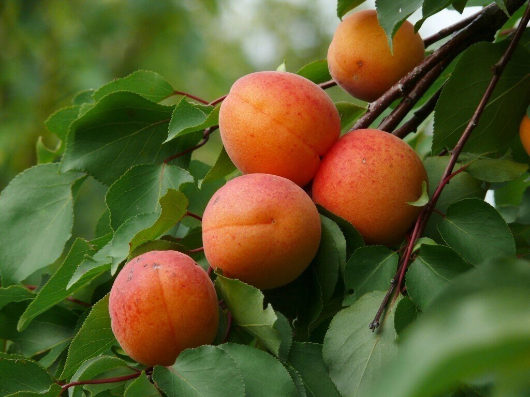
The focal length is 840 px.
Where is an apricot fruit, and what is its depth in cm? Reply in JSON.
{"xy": [278, 125], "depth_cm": 31.6}
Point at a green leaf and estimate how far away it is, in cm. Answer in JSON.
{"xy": [120, 136], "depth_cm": 36.4}
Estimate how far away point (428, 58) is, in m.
0.356
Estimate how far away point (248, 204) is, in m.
0.294
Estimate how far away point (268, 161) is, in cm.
31.8
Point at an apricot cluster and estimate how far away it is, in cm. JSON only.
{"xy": [274, 192], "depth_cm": 29.9}
